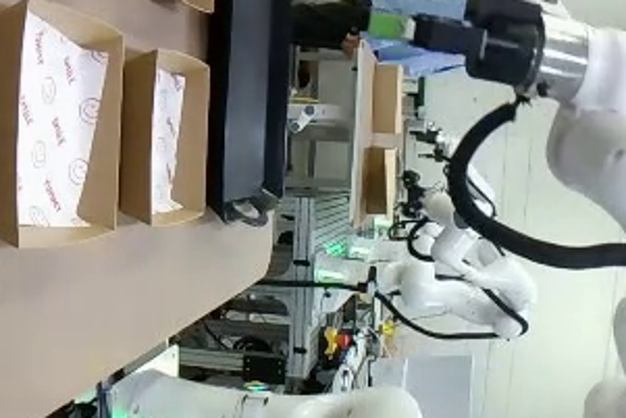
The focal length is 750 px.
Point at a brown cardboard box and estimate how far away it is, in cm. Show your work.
Location: (198, 84)
Opposite edges: (161, 225), (167, 51)
Size in the image = √((167 − 161)² + (225 − 51)²) = 174 px
Real size ≈ 15.7 cm
Distance from the camera = focal length × real size ÷ size in the image = 750 × 15.7 ÷ 174 = 67.7 cm
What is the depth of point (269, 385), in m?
2.711
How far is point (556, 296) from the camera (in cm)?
439.5
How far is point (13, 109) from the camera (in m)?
0.402
